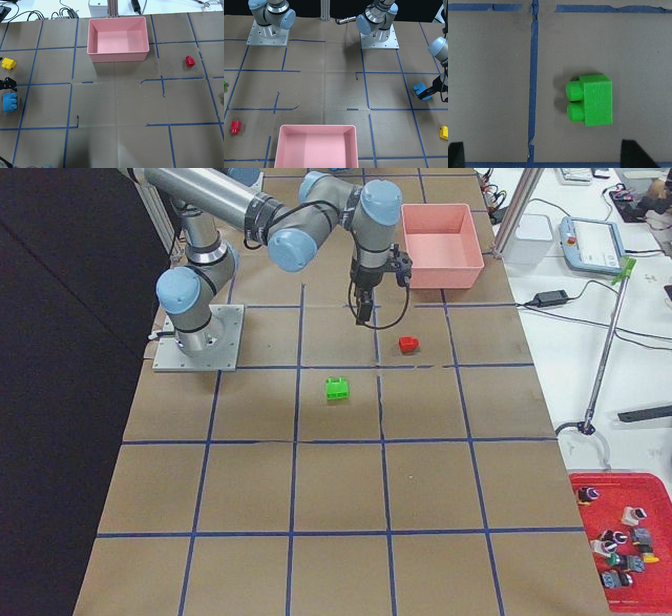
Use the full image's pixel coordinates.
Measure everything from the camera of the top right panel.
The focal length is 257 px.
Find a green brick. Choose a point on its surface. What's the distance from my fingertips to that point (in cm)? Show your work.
Where the fingertips would meet: at (541, 146), depth ≈ 16.0 cm
Green brick: at (595, 99), depth ≈ 34.1 cm
Ahead = object depth − fingertip depth = 34.1 − 16.0 = 18.1 cm
Right of the fingertips ≈ 8.6 cm
Down from the fingertips ≈ 0.3 cm
Distance = √(ahead² + right² + down²) = √(18.1² + 8.6² + 0.3²) = 20.0 cm
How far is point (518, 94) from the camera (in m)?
0.38
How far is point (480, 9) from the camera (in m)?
0.35
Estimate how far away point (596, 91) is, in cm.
33.9
